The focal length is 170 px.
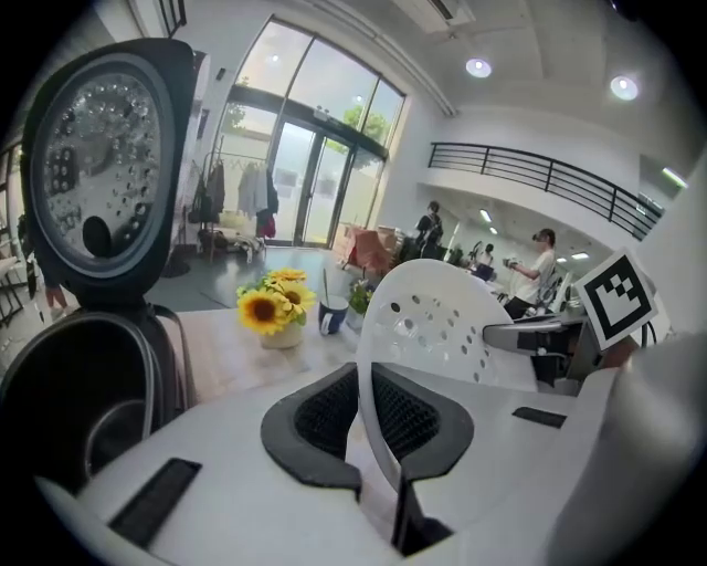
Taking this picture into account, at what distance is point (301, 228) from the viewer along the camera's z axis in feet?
10.626

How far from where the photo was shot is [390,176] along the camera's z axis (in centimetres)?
356.7

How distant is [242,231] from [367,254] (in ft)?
7.139

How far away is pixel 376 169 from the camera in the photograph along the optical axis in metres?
3.594

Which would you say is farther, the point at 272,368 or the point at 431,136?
the point at 431,136

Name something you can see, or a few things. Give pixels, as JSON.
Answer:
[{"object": "tray", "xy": [449, 325]}]

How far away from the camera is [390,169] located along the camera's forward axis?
347.1 cm

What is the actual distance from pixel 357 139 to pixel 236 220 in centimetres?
285.9

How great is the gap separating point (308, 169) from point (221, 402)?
354.4 centimetres

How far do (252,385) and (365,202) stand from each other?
166.26 inches

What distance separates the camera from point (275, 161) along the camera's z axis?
2358mm

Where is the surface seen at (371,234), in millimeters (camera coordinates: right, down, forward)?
(172, -685, 2353)

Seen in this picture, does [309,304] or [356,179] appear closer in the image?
[309,304]

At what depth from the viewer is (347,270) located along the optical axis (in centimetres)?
294.5

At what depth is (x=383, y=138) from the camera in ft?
10.770

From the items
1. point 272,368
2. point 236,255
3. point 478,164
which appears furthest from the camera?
point 478,164

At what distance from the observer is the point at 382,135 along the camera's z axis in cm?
321.6

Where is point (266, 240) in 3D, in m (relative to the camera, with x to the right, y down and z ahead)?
(-1.779, -0.807, 2.925)
